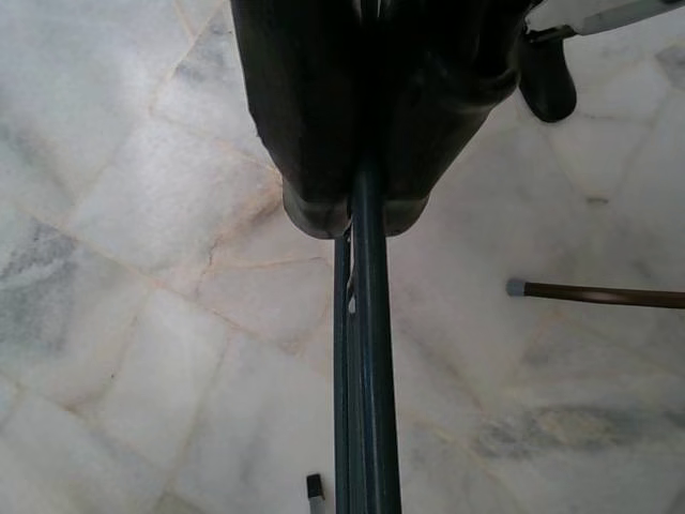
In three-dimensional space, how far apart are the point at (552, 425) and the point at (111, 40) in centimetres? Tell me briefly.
About 87.7 cm apart.

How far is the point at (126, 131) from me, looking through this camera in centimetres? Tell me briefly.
Close to 63.8 cm.

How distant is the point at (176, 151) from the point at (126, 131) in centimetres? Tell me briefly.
Around 8.1 cm.

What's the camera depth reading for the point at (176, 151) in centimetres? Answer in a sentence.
It's about 63.7 cm away.

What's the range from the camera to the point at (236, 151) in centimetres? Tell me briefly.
Roughly 63.5 cm.

